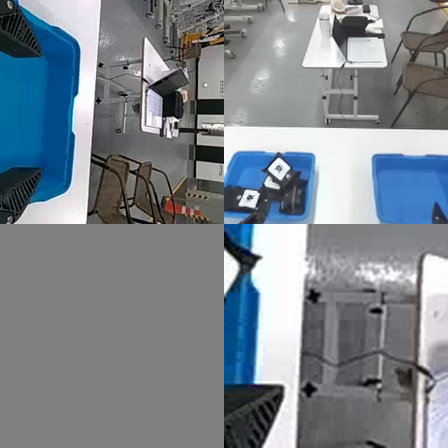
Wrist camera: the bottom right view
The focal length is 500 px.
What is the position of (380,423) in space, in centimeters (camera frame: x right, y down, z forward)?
(24.6, 46.3, 271.1)

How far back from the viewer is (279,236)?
0.623 m

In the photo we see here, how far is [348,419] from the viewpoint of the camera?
2447 mm

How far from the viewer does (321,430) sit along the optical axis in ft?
7.402

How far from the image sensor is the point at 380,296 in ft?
4.587

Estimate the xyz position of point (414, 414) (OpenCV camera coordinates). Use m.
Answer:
(0.198, 0.196, 1.251)

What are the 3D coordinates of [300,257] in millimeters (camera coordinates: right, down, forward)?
(-43, -102, 655)

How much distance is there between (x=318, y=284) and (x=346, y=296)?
804 millimetres

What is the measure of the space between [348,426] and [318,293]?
112.3cm

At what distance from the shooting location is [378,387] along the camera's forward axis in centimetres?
141.7

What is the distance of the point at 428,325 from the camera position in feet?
4.183

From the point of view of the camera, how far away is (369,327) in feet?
8.381

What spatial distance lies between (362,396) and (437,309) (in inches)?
12.54

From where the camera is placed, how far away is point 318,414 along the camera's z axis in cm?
224.1

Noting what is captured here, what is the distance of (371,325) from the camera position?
2.560 m
